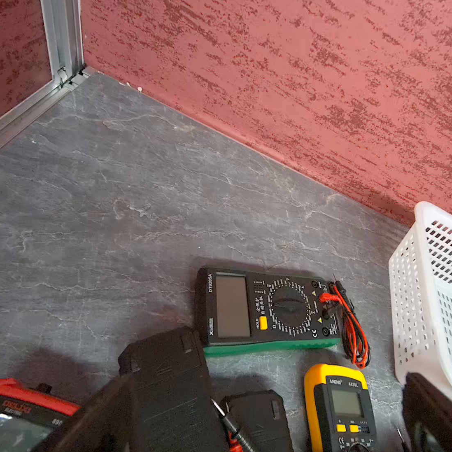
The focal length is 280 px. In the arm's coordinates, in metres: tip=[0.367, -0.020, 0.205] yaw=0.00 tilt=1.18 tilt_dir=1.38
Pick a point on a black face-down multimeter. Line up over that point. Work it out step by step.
Black face-down multimeter: at (169, 392)
Going straight down, the gripper lands at: (182, 428)
Error right in the picture ≈ -0.013 m
Error up in the picture ≈ 0.021 m
Picture right, in the arm's axes = (cos(yaw), sin(yaw)) = (cos(0.00), sin(0.00)) = (1.000, 0.000)
Picture up, in the arm's axes = (-sin(yaw), cos(yaw)) = (0.000, 1.000)
Move = error right × picture right + error up × picture up = -0.013 × (1.000, 0.000) + 0.021 × (0.000, 1.000) = (-0.013, 0.021) m
Goal = tip + move = (0.367, -0.020) + (-0.013, 0.021) = (0.354, 0.001) m
Length of the move = √((-0.013)² + 0.021²) = 0.025 m
Lined up to begin with (within 0.02 m)? 0.025 ≥ 0.02, so no
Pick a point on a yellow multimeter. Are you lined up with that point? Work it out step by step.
Yellow multimeter: at (341, 405)
Going straight down, the gripper lands at: (182, 428)
Error right in the picture ≈ 0.153 m
Error up in the picture ≈ 0.023 m
Picture right, in the arm's axes = (cos(yaw), sin(yaw)) = (cos(0.00), sin(0.00)) = (1.000, 0.000)
Picture up, in the arm's axes = (-sin(yaw), cos(yaw)) = (0.000, 1.000)
Move = error right × picture right + error up × picture up = 0.153 × (1.000, 0.000) + 0.023 × (0.000, 1.000) = (0.153, 0.023) m
Goal = tip + move = (0.367, -0.020) + (0.153, 0.023) = (0.520, 0.003) m
Length of the move = √(0.153² + 0.023²) = 0.155 m
Lined up (within 0.02 m)? 0.155 ≥ 0.02, so no
